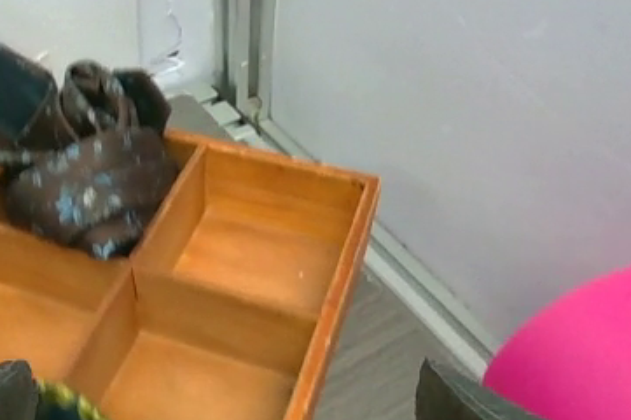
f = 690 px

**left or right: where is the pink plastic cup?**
Right

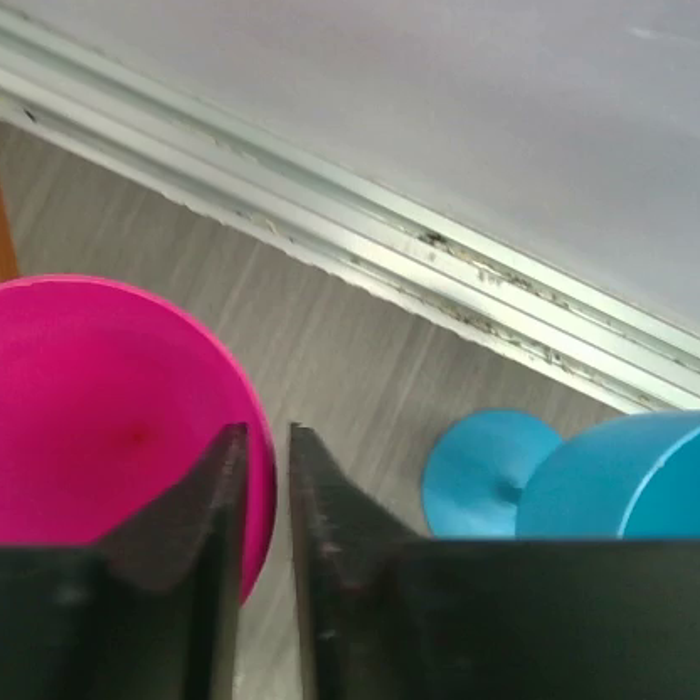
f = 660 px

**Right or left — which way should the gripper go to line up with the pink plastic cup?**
Left

